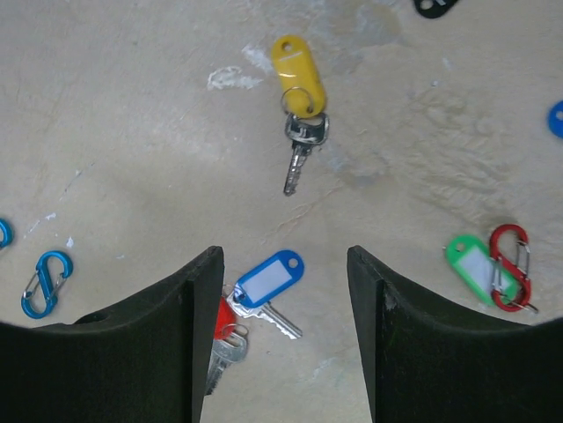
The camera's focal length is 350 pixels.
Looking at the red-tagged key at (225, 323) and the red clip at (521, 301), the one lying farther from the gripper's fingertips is the red clip.
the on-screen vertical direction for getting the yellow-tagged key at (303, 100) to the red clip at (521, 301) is down
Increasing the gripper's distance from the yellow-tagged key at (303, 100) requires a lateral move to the left.
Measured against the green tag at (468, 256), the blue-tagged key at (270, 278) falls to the left in the image.
